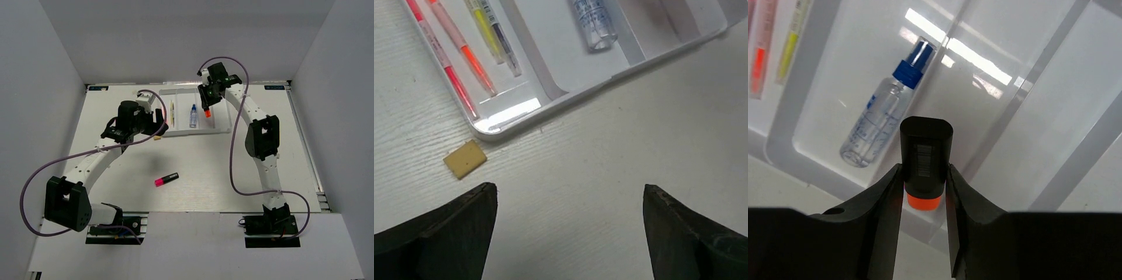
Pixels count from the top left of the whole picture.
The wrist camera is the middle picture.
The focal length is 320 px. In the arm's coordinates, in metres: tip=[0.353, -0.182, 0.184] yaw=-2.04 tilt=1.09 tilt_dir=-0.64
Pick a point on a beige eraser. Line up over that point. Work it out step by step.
Beige eraser: pixel (465, 159)
Going straight down, the gripper lands at: (520, 201)
Gap right in the image ≈ -0.052 m
Gap up in the image ≈ 0.036 m
Image right, in the arm's axes = (cos(yaw), sin(yaw)) = (cos(-2.04), sin(-2.04)) = (-0.452, -0.892)
Image up, in the arm's axes = (-sin(yaw), cos(yaw)) = (0.892, -0.452)
Move = gap right × image right + gap up × image up = -0.052 × (-0.452, -0.892) + 0.036 × (0.892, -0.452) = (0.056, 0.030) m
New position = tip + move = (0.353, -0.182) + (0.056, 0.030) = (0.409, -0.152) m
Length of the move = √(0.056² + 0.030²) = 0.064 m
Lined up to begin with (within 0.02 m)? 0.064 ≥ 0.02, so no
